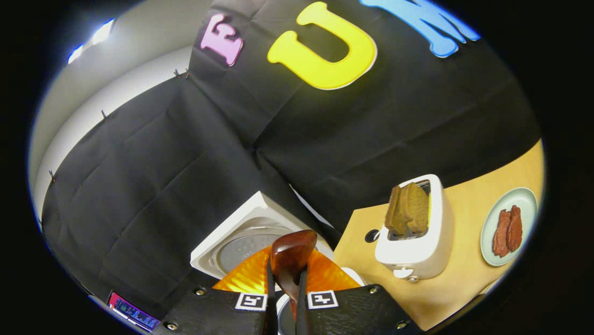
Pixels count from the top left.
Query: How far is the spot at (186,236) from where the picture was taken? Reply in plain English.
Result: The camera is separated from the spot at (186,236) by 68.3cm.
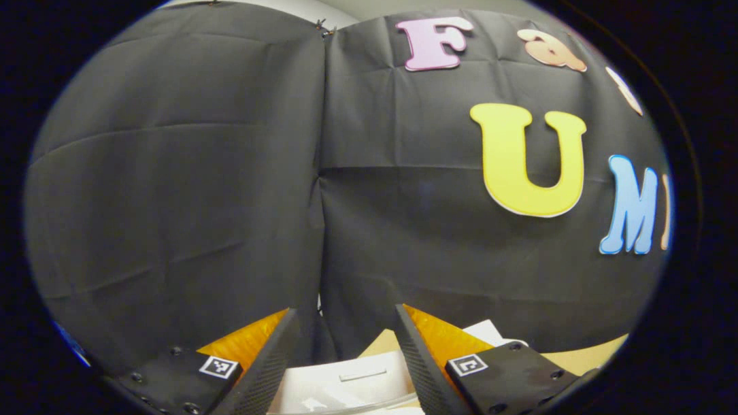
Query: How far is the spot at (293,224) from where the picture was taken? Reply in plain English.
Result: The camera is separated from the spot at (293,224) by 69.9cm.
